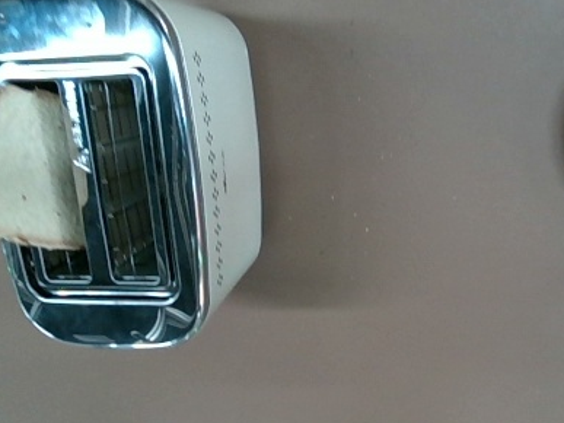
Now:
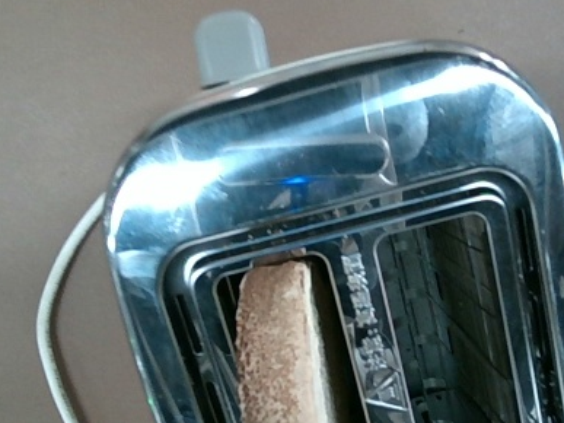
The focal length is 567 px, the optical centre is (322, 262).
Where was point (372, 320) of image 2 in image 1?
[76, 118]
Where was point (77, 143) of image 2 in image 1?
hidden
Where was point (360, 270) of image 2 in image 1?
[72, 92]
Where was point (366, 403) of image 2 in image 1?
[72, 162]
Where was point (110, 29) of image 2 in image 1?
out of view
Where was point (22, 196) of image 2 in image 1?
out of view
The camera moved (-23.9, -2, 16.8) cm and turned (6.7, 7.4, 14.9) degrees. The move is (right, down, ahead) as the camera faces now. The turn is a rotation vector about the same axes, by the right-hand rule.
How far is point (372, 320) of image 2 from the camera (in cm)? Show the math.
Same point in image 1: (76, 118)
Lens distortion: small
With the camera's turn undone = (76, 118) rotated by (-6.7, -7.4, -14.9) degrees = (-34, 259)
Shift in x = -34 - 372 = -406 px
Pixels from centre = -34 - 322 = -356 px
Depth = (focal length · move right - pixels from centre · move ahead) / shift = (567 · (-23.9) - (-356) · 16.8) / (-406) = (-13551.3 - (-5980.8)) / (-406) = -7570.5 / (-406) = 18.6 cm
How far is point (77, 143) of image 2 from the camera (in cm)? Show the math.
Same point in image 1: hidden, so can't triangulate
Estimated depth ≈ 34.2 cm
